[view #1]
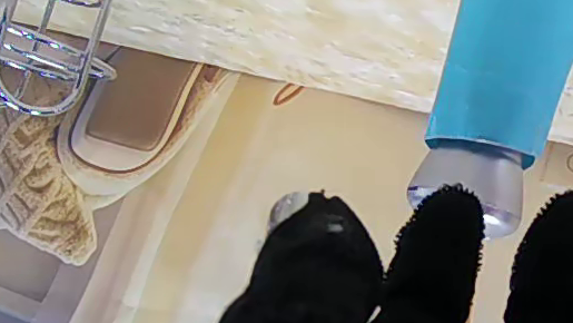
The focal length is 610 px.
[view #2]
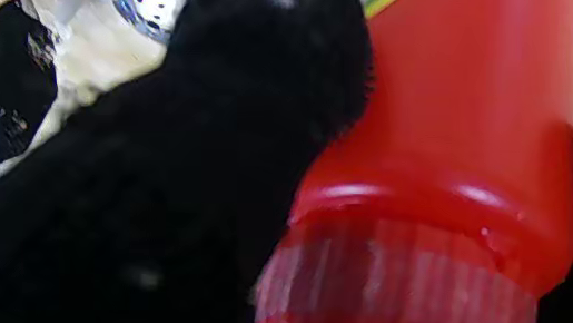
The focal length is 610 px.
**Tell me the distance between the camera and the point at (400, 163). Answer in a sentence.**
The camera is 89 millimetres from the point at (400, 163).

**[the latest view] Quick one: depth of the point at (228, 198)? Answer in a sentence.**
That's 66 millimetres.

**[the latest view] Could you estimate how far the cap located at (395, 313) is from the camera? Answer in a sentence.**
I'd say 83 millimetres.

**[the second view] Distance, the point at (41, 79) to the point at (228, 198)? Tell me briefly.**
261 millimetres or so.

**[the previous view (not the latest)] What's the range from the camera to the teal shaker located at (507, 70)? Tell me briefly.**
Estimated at 176 millimetres.

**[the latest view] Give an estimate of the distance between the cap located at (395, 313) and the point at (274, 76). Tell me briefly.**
Approximately 35 millimetres.

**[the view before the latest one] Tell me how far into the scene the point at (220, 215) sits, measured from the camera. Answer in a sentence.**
The depth is 526 millimetres.

